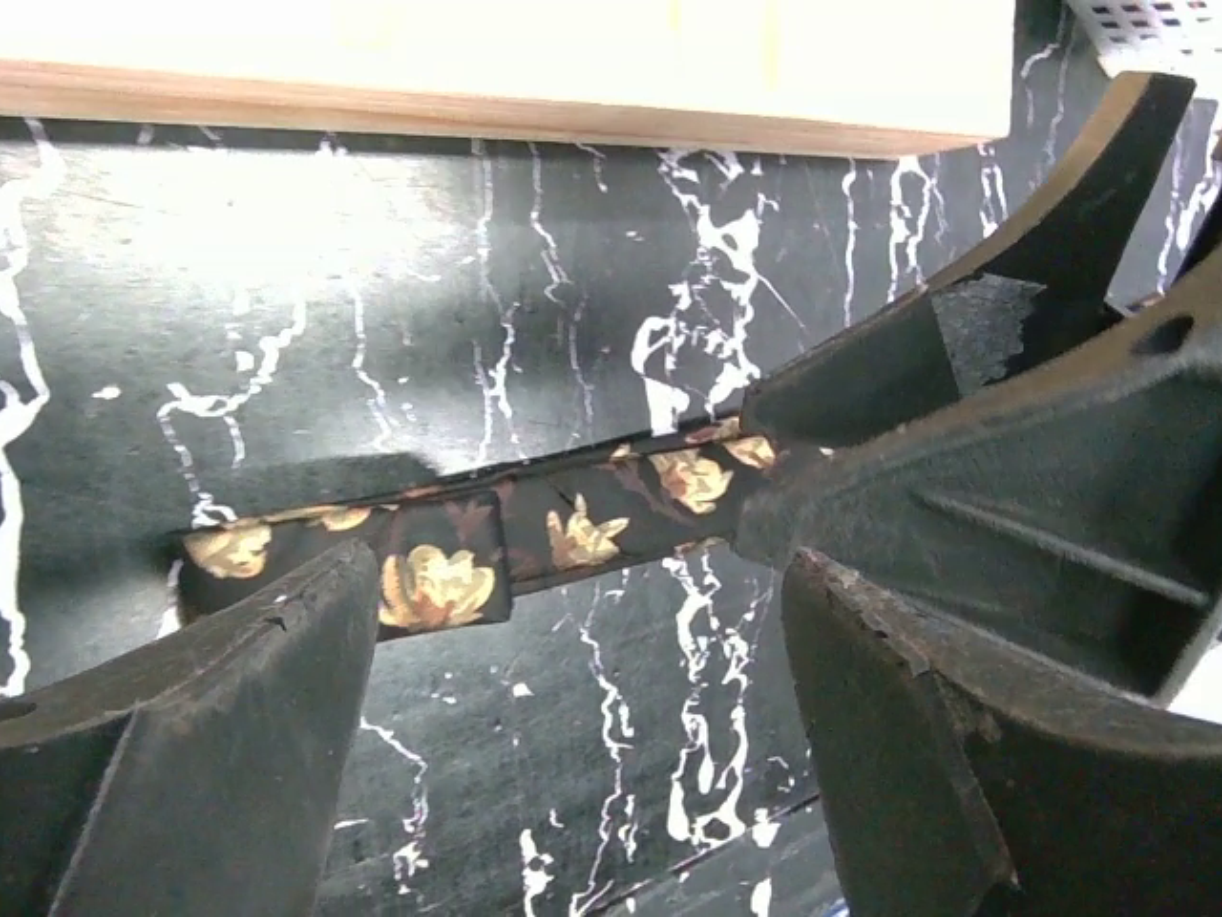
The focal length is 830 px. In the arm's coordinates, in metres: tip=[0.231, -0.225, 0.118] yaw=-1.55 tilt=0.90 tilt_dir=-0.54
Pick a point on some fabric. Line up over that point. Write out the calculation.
Fabric: at (524, 526)
Going straight down, the gripper lands at: (427, 502)
Offset right in the image ~ 0.022 m
Offset up in the image ~ -0.006 m
Image right, in the arm's axes = (cos(yaw), sin(yaw)) = (cos(-1.55), sin(-1.55)) = (0.021, -1.000)
Image up, in the arm's axes = (-sin(yaw), cos(yaw)) = (1.000, 0.021)
Move = offset right * image right + offset up * image up = 0.022 * (0.021, -1.000) + (-0.006) * (1.000, 0.021) = (-0.006, -0.022) m
New position = tip + move = (0.231, -0.225) + (-0.006, -0.022) = (0.225, -0.247) m
Length of the move = sqrt((-0.006)**2 + (-0.022)**2) = 0.023 m
Lined up already (within 0.02 m)? 0.023 >= 0.02, so no
